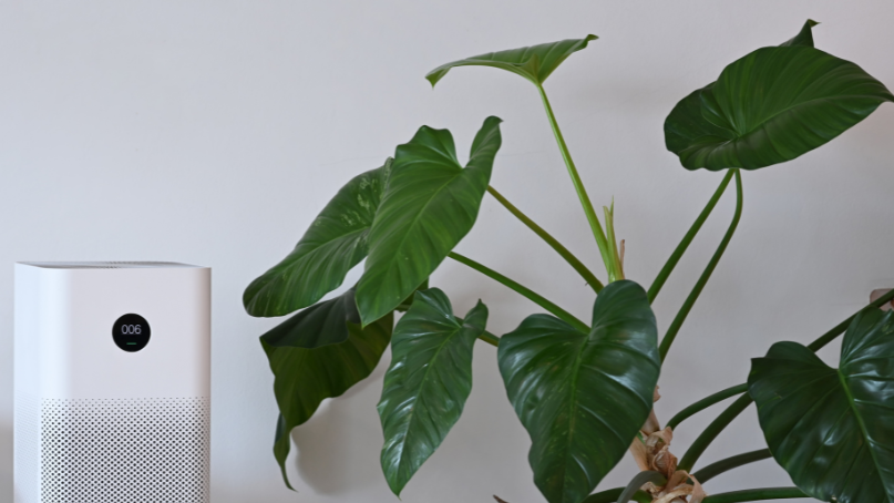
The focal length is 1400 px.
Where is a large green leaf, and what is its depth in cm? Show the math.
Location: (582, 389)
Edges: (548, 502), (615, 283)
Span in pixels = sqrt((615 - 548)^2 + (502 - 283)^2) = 229 px
True span ≈ 27.3 cm
Depth = focal length * true span / span in pixels = 1400 * 27.3 / 229 = 166.9 cm
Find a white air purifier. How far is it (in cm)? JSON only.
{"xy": [110, 449], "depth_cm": 193.1}
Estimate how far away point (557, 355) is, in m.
1.719
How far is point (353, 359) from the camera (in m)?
2.364
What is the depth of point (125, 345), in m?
1.924
